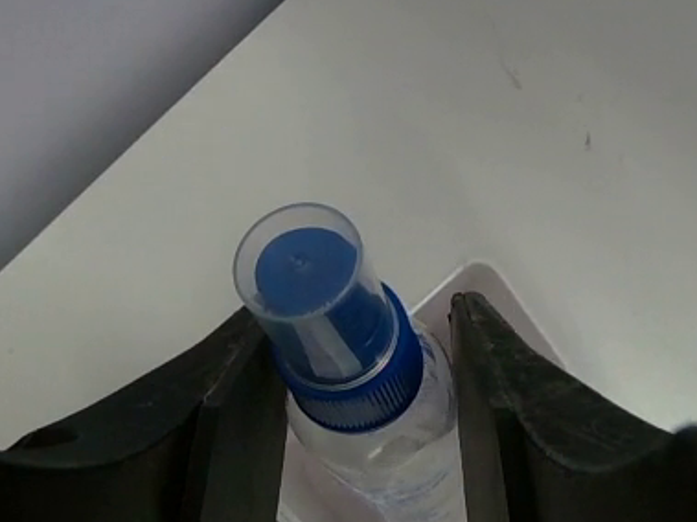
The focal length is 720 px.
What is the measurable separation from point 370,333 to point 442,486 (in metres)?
0.06

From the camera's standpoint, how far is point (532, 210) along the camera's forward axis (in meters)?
0.36

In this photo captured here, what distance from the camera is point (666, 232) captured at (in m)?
0.36

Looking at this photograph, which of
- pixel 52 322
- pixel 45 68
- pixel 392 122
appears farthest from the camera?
pixel 392 122

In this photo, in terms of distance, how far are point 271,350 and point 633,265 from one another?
0.28 metres

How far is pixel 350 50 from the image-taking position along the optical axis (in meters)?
0.39

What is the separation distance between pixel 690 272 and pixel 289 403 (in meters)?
0.29

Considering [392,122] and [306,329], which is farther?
[392,122]

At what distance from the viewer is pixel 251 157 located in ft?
1.23

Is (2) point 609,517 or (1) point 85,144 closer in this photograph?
(2) point 609,517

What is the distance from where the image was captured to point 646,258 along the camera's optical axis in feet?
1.16

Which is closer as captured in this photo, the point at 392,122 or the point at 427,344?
the point at 427,344

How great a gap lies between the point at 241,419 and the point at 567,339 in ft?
0.90

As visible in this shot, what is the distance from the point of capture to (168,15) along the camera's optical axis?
365 mm

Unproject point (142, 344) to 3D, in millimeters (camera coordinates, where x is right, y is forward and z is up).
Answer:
(-97, 351, -39)

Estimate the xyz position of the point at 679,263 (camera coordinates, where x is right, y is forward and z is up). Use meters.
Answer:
(0.168, 0.353, -0.002)

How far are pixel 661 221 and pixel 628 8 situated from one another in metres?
0.13

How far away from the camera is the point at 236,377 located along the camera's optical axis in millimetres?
98

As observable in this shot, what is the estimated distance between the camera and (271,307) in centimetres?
10.3

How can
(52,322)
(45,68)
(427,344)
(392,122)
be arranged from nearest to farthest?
(427,344) → (45,68) → (52,322) → (392,122)

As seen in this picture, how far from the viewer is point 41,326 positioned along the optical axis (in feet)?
1.16

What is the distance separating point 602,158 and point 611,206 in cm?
2.7

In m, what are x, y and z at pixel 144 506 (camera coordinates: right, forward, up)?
(-0.018, 0.065, -0.021)
